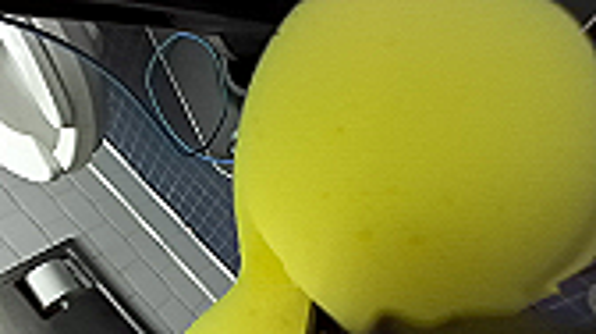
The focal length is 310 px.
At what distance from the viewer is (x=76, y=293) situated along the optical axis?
2.608 ft

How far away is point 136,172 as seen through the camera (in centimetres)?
106.0

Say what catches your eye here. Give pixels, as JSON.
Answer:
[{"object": "yellow-green sponge", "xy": [416, 161]}]

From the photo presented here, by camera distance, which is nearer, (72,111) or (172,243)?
(72,111)

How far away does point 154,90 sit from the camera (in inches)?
33.65

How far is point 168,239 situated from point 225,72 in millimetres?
751

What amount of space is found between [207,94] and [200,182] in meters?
0.516

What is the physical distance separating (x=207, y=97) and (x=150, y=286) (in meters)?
0.679

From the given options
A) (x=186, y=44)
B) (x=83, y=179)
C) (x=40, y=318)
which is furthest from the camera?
(x=83, y=179)

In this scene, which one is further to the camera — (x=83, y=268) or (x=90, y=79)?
(x=83, y=268)

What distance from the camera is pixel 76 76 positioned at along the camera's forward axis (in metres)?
0.477

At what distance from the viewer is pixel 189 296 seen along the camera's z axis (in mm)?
920

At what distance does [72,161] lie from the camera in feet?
1.800

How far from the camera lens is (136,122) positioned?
3.125 feet

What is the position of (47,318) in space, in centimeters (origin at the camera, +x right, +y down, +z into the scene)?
(-59.8, 36.6, 76.0)

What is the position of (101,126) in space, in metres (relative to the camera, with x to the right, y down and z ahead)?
(-0.328, -0.076, 0.537)

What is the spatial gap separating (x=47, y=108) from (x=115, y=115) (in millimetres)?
547

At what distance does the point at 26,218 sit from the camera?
86.5 centimetres
